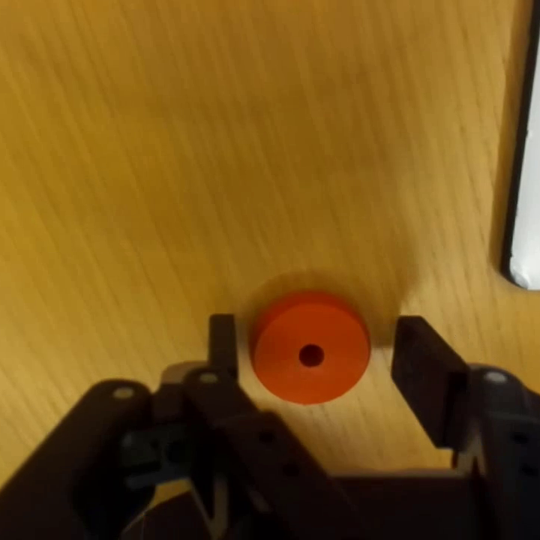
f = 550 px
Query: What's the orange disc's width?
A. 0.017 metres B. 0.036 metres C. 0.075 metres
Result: B.
